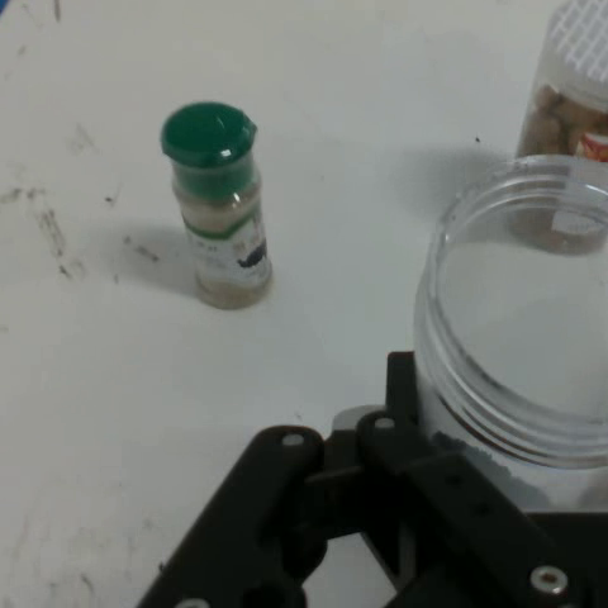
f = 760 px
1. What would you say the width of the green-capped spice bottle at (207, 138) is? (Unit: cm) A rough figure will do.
roughly 3 cm
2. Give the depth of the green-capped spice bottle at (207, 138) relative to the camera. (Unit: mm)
roughly 304 mm
